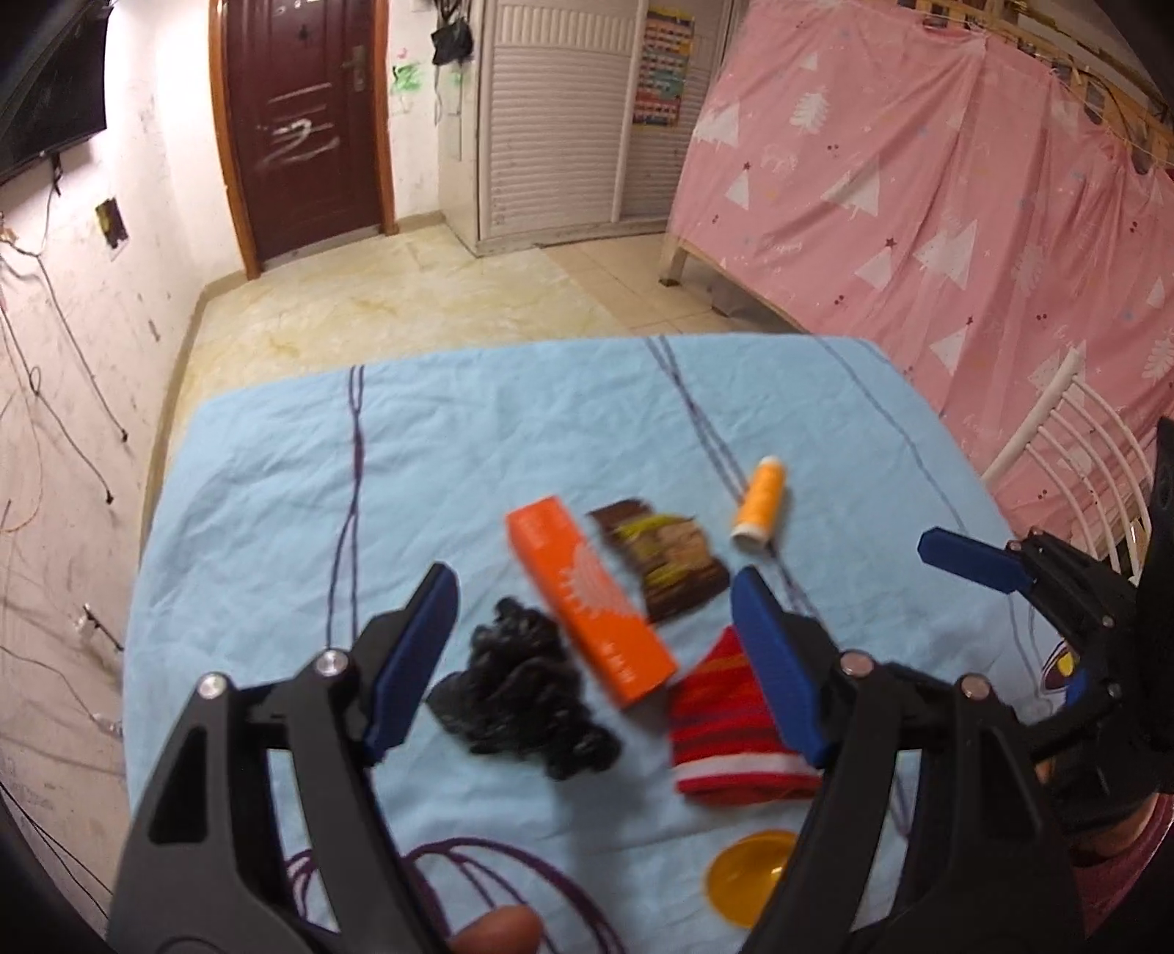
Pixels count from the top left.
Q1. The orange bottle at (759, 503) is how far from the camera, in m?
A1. Estimated at 0.217 meters.

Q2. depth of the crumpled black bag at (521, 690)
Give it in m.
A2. About 0.133 meters from the camera.

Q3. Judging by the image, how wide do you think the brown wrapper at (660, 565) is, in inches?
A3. Roughly 1.5 inches.

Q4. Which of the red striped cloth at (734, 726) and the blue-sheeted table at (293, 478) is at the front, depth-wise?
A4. That's the red striped cloth.

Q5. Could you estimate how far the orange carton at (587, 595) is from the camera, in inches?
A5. Its depth is about 6.6 inches.

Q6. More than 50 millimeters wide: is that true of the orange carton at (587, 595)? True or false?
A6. False.

